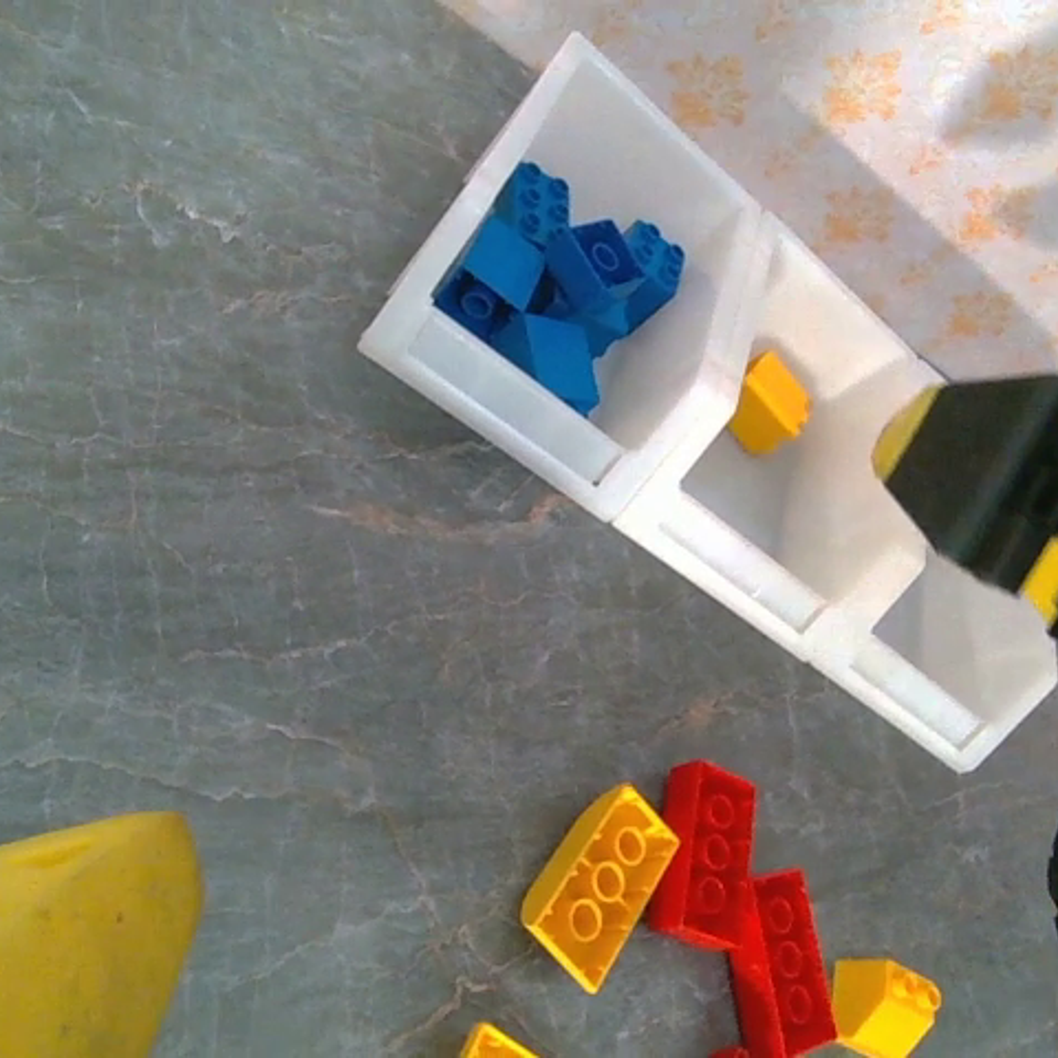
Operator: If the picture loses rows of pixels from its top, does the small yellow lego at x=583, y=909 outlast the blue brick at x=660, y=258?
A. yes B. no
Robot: A
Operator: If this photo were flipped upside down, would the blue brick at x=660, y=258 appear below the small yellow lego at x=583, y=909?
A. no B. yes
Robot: B
